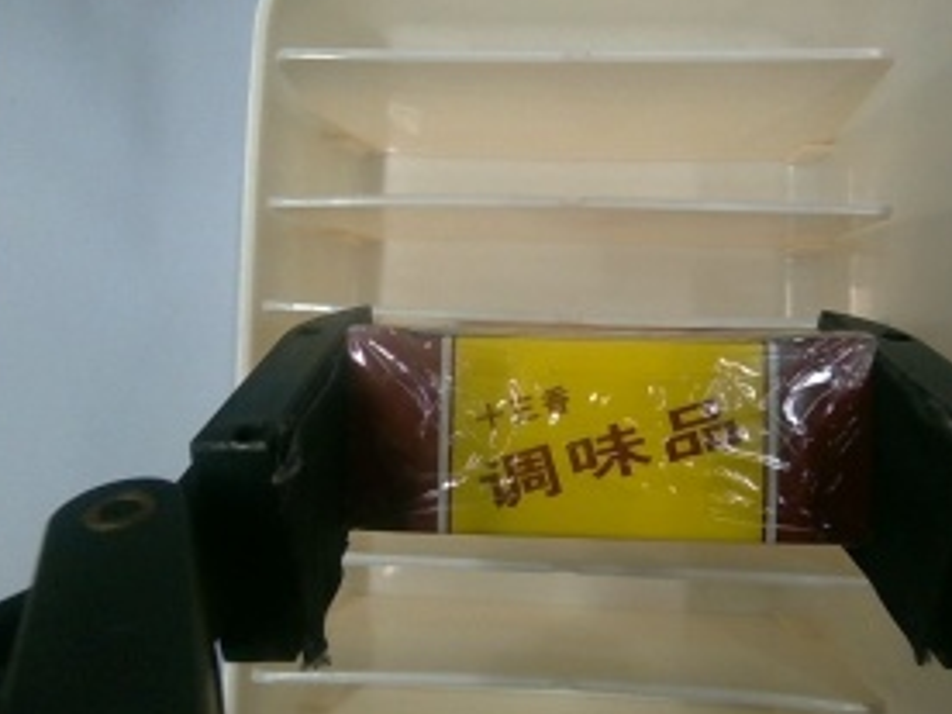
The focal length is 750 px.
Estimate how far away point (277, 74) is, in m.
0.17
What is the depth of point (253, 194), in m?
0.16
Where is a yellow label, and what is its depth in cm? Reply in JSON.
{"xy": [605, 425], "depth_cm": 7.6}
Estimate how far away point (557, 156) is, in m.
0.21
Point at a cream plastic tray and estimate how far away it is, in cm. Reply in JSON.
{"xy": [670, 122], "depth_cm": 17.6}
